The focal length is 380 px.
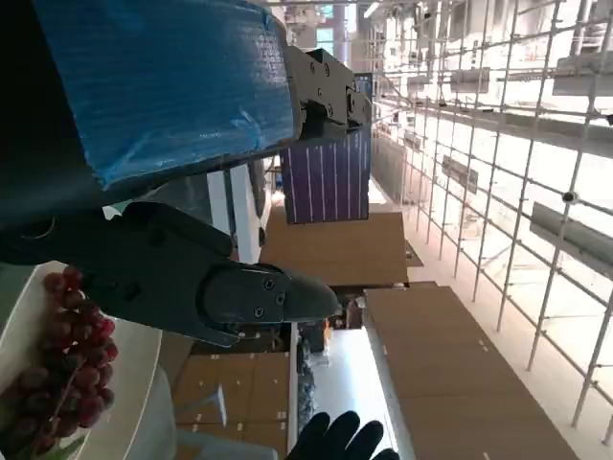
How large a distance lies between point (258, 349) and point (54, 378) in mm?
1739

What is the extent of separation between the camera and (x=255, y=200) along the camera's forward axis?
143.9 centimetres

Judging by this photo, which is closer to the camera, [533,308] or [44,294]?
[44,294]

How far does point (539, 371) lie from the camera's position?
1.857m

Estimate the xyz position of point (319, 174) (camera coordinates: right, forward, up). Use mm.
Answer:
(55, 1468, 224)

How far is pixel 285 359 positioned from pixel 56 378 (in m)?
1.647

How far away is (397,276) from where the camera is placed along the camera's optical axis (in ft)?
8.207

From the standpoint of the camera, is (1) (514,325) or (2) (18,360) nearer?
(2) (18,360)

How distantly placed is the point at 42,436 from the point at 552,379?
2.144m

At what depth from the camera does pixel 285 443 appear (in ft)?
4.814

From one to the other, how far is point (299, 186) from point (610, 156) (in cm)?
126.7

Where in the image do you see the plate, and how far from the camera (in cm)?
(130, 399), 39.4 cm

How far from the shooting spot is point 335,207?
1499 millimetres

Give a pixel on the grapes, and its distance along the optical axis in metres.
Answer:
(68, 360), 0.313 metres

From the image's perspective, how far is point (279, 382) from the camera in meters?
1.737

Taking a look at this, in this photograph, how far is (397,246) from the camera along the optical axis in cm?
261.7

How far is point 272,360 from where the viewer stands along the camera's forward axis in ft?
6.091

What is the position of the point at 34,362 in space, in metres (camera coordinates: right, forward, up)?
(-0.221, 0.304, -0.106)
